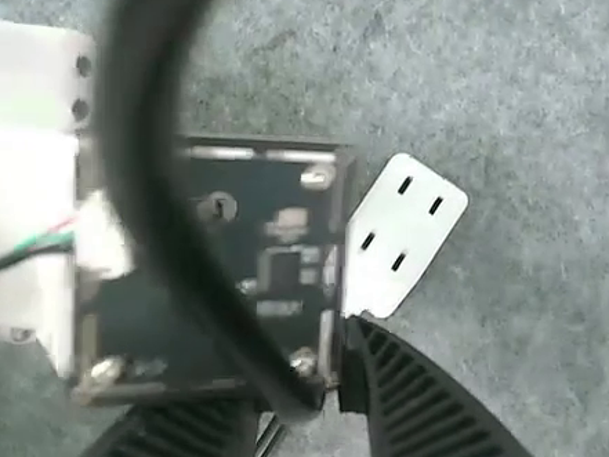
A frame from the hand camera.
I'm trying to tell which is farther from the camera, the white outlet socket at pixel 403,232 or pixel 409,359. Answer: the white outlet socket at pixel 403,232
Now find how far pixel 511,349 is from the white outlet socket at pixel 403,232. No need to be exact. Spell it out. Answer: six centimetres
I'm trying to figure out how much farther back pixel 387,131 is than pixel 156,403. Any idea? No need to be exact. Spell it out. Answer: thirteen centimetres
Report the depth value at pixel 90,385. No need to be exact. Spell it out. Answer: nine centimetres
